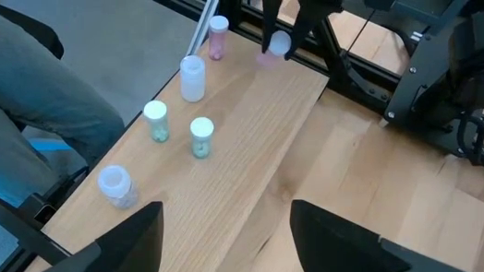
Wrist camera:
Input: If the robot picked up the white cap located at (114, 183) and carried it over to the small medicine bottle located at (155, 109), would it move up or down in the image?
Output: Up
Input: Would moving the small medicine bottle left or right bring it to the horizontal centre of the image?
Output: Right
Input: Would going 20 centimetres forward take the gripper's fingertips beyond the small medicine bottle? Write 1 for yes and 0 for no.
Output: 0
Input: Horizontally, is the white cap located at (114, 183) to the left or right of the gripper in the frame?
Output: Left
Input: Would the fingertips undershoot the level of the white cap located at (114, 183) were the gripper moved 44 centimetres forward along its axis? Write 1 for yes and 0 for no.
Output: 0
